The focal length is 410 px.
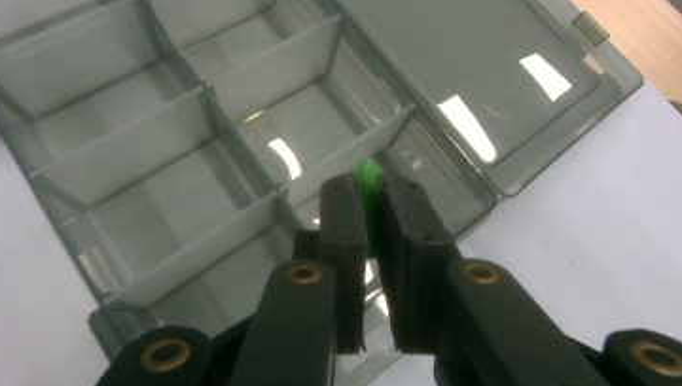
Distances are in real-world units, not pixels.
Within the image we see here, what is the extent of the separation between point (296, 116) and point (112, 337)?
11.6 centimetres

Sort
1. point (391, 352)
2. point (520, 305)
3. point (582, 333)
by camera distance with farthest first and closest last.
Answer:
point (582, 333) > point (391, 352) > point (520, 305)

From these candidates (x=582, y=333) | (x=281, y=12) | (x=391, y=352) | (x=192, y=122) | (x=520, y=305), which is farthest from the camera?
(x=281, y=12)

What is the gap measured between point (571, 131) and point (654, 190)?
0.054 meters

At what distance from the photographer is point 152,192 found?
0.172 m

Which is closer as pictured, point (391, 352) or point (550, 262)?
point (391, 352)

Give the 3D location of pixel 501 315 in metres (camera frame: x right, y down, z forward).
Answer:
(0.022, 0.017, 0.058)

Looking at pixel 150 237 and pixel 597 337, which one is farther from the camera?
pixel 597 337

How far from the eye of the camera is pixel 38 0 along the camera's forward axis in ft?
0.581

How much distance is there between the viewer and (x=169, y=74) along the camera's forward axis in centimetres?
18.8

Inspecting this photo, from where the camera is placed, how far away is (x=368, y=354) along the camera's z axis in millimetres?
135

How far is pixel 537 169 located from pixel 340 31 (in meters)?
0.118

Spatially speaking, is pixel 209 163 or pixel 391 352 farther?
pixel 209 163

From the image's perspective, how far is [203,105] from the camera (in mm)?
155

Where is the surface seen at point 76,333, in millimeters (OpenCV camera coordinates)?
(-99, 53, 153)

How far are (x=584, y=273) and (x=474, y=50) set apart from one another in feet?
0.410

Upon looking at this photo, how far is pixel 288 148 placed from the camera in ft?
0.615

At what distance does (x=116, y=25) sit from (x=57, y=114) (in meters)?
0.050

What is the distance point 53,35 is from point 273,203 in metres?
0.101

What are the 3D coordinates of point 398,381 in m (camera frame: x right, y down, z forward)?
(0.023, 0.076, 0.168)

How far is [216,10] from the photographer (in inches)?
7.33

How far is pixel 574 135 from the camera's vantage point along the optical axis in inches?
8.31

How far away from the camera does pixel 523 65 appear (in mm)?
223
